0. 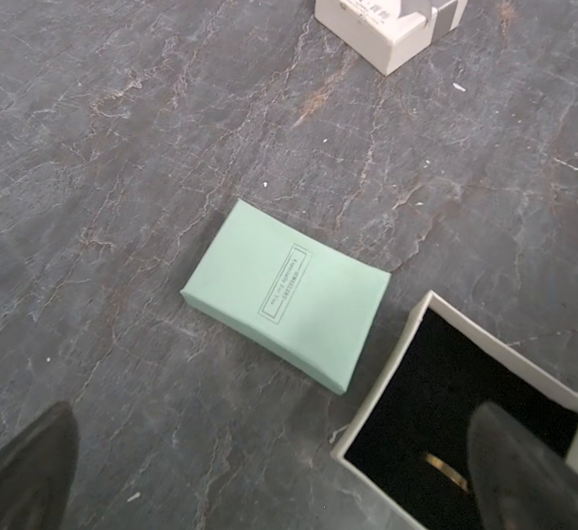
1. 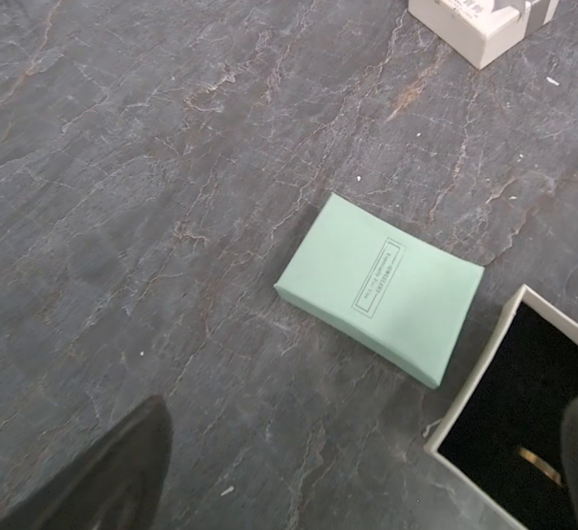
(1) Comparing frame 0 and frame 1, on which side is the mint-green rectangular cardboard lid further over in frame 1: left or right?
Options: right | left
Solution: right
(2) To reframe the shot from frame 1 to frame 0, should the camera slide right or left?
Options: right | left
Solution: right
